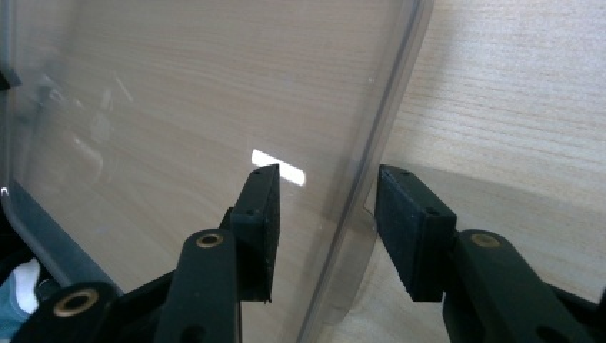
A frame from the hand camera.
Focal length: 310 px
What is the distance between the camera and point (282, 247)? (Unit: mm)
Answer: 131
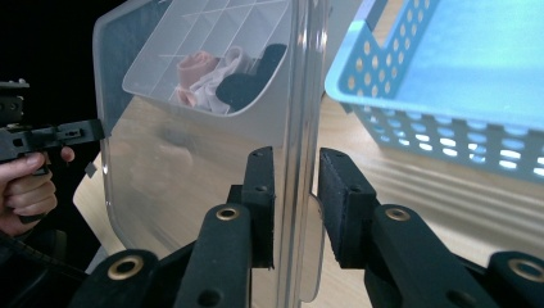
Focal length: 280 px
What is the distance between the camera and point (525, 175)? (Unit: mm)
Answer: 164
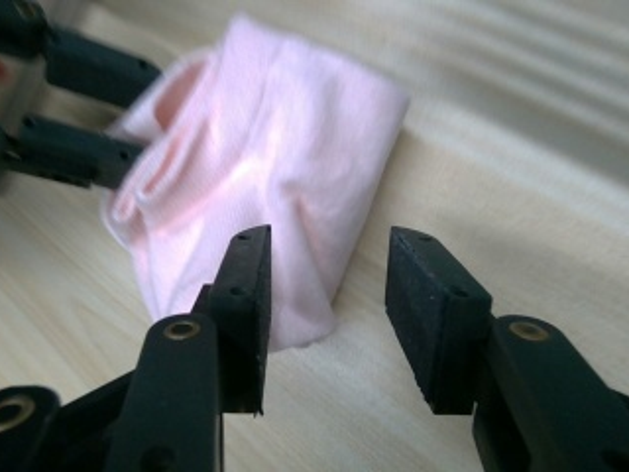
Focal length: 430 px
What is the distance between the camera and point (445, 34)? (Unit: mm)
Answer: 134
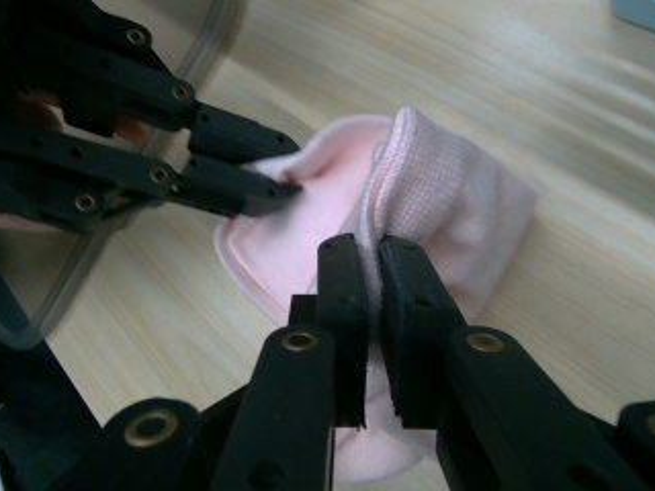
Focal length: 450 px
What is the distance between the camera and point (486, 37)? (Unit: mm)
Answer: 152
